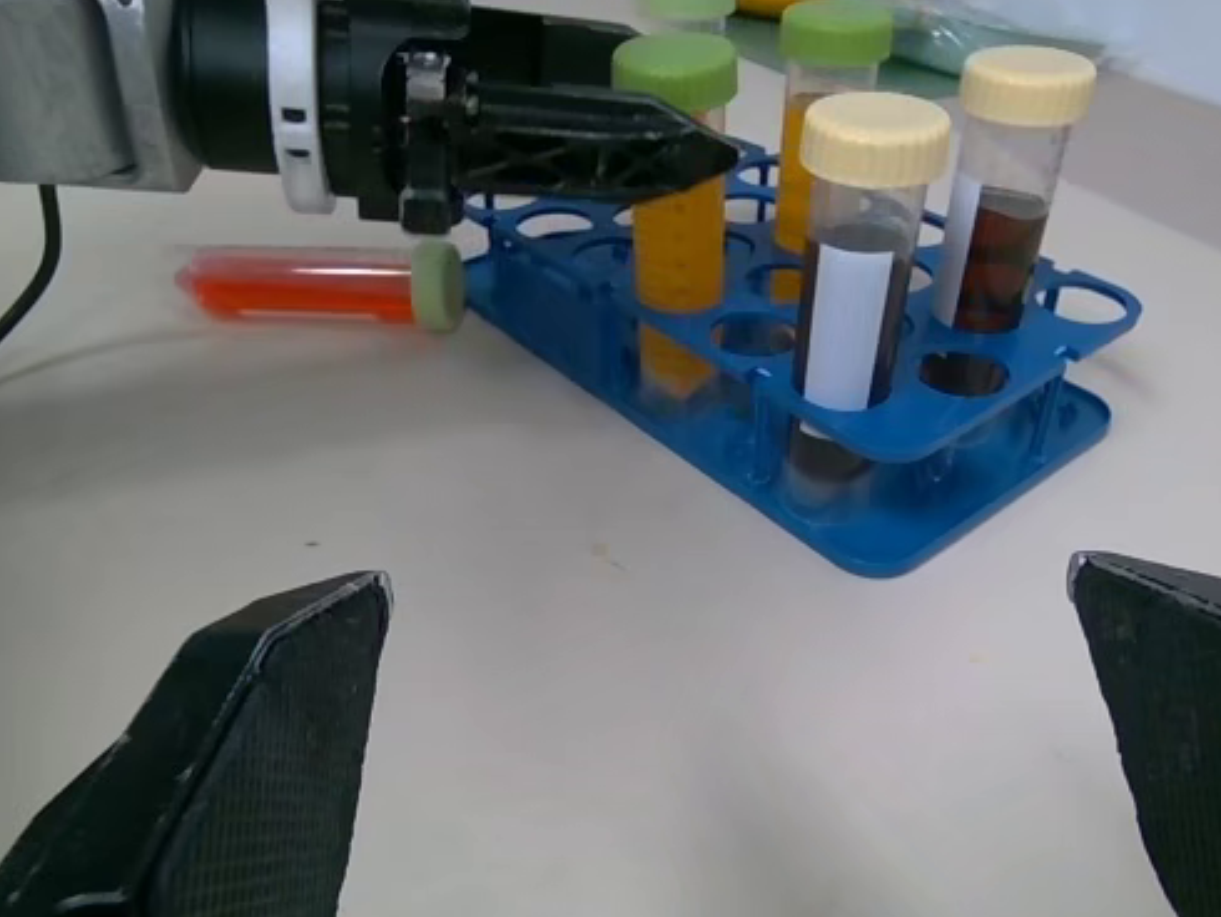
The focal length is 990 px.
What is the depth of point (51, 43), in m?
0.228
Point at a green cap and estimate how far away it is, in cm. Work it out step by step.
Position in the image: (836, 31)
Opposite edges: (783, 32), (893, 32)
Span in the image = 893 - 783 = 110 px
True span ~ 3.3 cm
Depth = focal length * true span / span in the image = 990 * 3.3 / 110 = 29.7 cm
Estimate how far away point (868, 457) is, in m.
0.261
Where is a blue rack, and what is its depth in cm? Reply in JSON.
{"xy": [726, 437], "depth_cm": 32.1}
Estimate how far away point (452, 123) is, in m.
0.241
